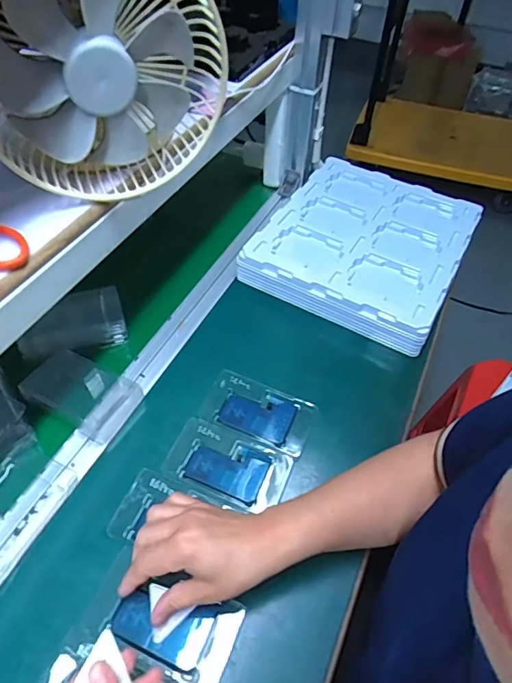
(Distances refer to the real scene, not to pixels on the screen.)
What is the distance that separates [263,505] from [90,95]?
0.404m

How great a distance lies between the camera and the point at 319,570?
0.439 metres

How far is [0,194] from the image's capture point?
0.412 m

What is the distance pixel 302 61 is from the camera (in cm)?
69.6

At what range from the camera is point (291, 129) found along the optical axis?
0.772m

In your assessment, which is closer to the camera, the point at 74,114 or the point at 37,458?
the point at 74,114

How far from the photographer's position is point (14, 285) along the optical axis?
1.185ft

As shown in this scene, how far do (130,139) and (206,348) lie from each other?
27.8cm

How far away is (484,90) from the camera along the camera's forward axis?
6.999 feet

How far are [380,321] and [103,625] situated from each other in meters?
0.452

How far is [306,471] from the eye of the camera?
1.671 ft

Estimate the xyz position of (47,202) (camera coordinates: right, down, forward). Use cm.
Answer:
(-18.7, -12.5, 41.7)

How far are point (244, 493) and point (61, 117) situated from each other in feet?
1.266

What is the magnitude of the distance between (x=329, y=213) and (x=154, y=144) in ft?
1.191

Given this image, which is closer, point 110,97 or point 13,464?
point 110,97

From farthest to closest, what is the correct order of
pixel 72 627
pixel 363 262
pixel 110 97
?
pixel 363 262
pixel 72 627
pixel 110 97

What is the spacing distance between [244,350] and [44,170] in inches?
12.46

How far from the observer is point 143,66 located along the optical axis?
15.82 inches

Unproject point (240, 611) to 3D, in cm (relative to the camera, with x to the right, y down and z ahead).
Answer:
(-1.4, 24.4, 41.9)

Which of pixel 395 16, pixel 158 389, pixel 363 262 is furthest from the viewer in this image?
pixel 395 16

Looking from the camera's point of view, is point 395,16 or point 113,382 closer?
point 113,382

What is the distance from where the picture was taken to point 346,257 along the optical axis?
0.670 m

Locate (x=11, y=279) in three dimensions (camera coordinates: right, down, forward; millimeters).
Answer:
(-189, -48, 360)
